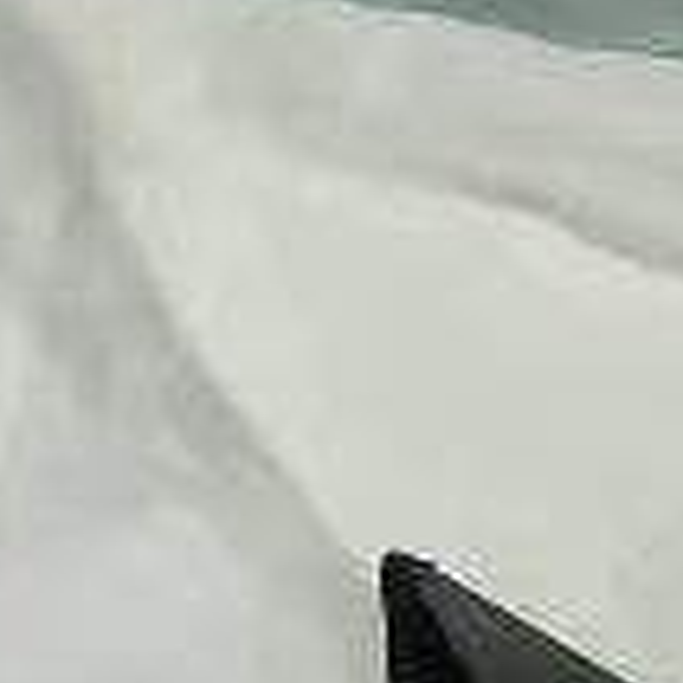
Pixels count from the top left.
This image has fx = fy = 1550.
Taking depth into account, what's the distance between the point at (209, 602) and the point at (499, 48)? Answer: ~13.7 cm
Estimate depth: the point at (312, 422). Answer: ~34.3 cm
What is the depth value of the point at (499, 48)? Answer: ~34.6 cm
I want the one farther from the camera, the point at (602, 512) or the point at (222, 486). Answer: the point at (602, 512)
